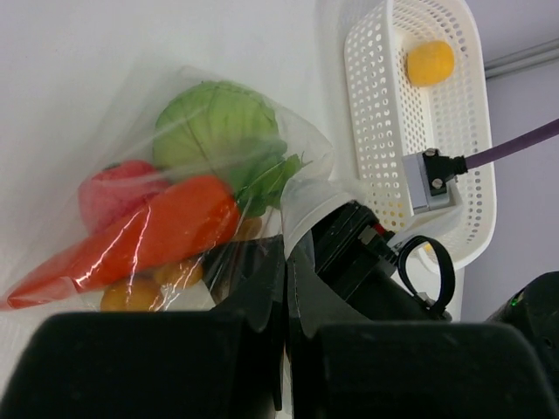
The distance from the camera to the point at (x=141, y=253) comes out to 8 in.
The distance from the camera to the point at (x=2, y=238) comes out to 9 in.
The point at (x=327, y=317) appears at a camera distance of 3 in.
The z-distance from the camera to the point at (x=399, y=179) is 15 in.
